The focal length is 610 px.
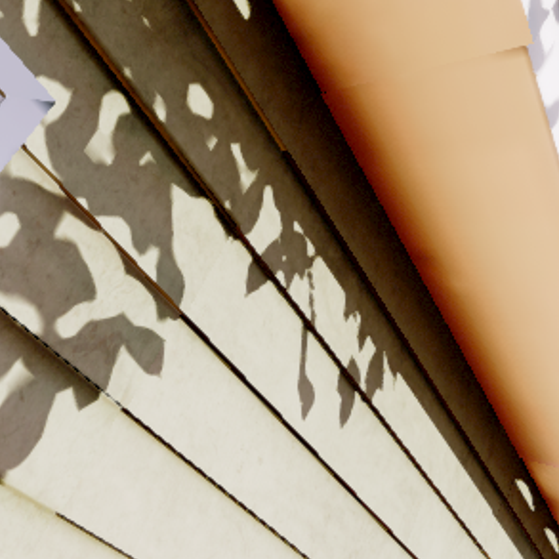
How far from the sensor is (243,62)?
4.73 feet

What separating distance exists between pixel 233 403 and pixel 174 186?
0.54 metres

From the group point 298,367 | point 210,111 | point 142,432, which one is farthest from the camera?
point 298,367

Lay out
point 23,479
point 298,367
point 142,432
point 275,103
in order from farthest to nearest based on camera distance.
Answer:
point 298,367 → point 275,103 → point 142,432 → point 23,479

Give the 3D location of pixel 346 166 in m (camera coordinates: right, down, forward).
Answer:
(0.16, -0.29, 1.77)

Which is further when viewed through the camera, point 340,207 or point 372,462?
point 372,462

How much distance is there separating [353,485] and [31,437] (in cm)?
113

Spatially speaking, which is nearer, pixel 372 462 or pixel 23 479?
pixel 23 479

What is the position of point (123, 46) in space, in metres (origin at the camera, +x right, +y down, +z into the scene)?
(-0.31, -0.44, 1.20)

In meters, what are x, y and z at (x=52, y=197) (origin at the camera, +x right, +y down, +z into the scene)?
(-0.42, -0.15, 1.10)

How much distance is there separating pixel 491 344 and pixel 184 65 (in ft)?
4.82

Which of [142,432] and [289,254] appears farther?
[289,254]

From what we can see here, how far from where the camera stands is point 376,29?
1465 mm

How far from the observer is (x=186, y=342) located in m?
1.36

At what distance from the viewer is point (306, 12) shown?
4.93ft

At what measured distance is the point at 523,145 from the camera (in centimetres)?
155

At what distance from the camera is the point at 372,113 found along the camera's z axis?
1.66 meters

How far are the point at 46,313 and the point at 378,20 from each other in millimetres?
944

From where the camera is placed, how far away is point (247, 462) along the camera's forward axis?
5.00ft

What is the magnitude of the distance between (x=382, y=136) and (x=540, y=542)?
2424 millimetres

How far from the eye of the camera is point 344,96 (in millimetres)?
1651

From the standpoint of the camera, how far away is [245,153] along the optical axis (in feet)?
4.83

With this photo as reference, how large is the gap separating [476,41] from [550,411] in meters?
1.54
